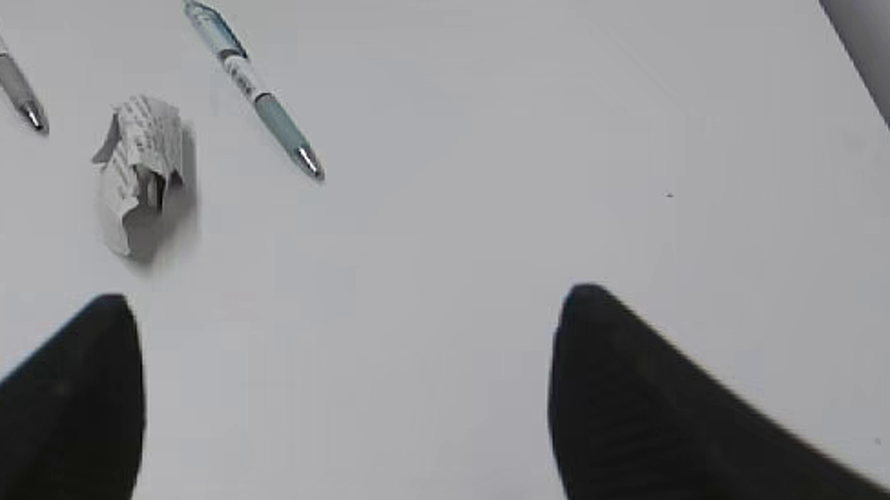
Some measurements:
left/right shift for the pen at pixel column 206, row 20 = 70 millimeters left
forward distance from the fingertips along the tool axis to the pen at pixel column 206, row 20 = 372 millimeters
